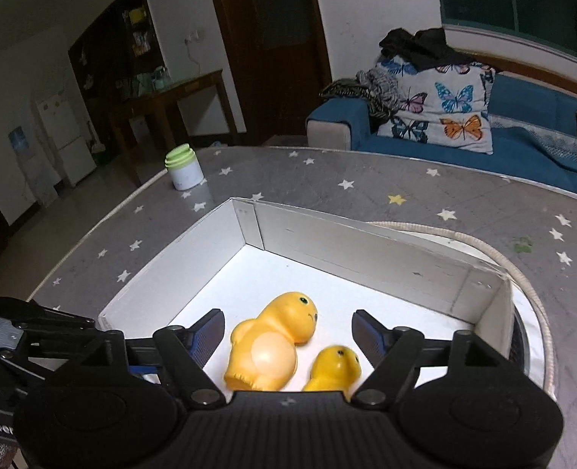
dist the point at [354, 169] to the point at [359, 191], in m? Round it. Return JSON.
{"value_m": 0.07}

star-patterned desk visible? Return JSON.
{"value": true}

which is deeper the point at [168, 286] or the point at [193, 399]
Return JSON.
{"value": "point at [168, 286]"}

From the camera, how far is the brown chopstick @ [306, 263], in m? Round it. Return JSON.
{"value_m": null}

